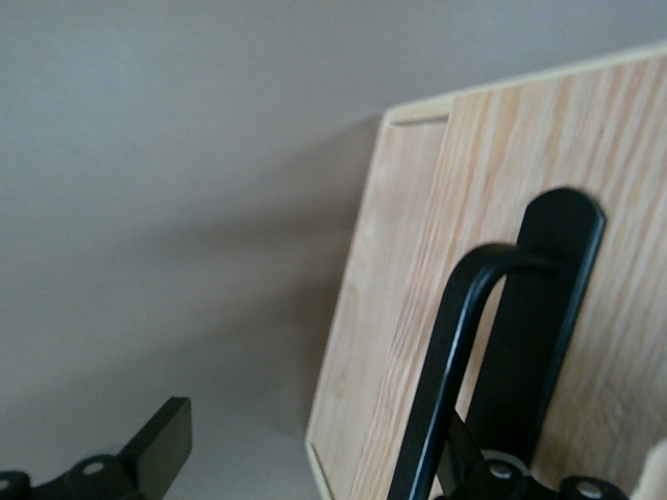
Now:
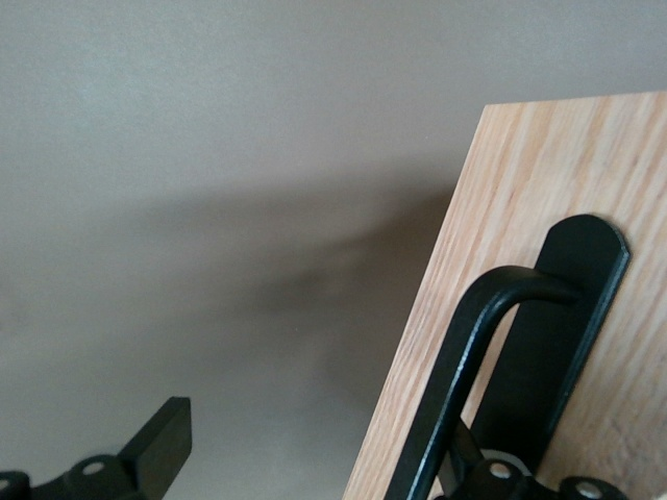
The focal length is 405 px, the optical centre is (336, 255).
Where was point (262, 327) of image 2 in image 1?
[99, 321]
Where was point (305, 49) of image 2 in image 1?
out of view
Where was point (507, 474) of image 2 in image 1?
on the gripper
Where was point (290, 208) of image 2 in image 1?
[111, 180]
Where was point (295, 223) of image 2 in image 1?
[120, 197]
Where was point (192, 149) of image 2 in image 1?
out of view
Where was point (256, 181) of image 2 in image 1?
[62, 149]
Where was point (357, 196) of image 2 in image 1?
[193, 162]
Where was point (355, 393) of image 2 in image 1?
[231, 390]
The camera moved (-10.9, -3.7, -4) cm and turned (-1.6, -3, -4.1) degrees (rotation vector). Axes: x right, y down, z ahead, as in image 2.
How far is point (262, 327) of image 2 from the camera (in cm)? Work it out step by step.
Match in image 1: (99, 321)
Lens distortion: small
Without the rotation = (99, 321) rotated by (1.6, 3, 4.1) degrees = (124, 292)
Disparity in x = 124 − 262 = -138 px
Pixels from centre = 124 − 336 = -212 px
Depth = (focal length × move right − pixels from centre × move ahead) ÷ disparity = (405 × (-10.9) − (-212) × (-4)) ÷ (-138) = (-4414.5 − 848) ÷ (-138) = -5262.5 ÷ (-138) = 38.1 cm
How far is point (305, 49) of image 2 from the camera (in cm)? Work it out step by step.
Match in image 1: out of view, so can't triangulate
Depth by eye ≈ 31.3 cm
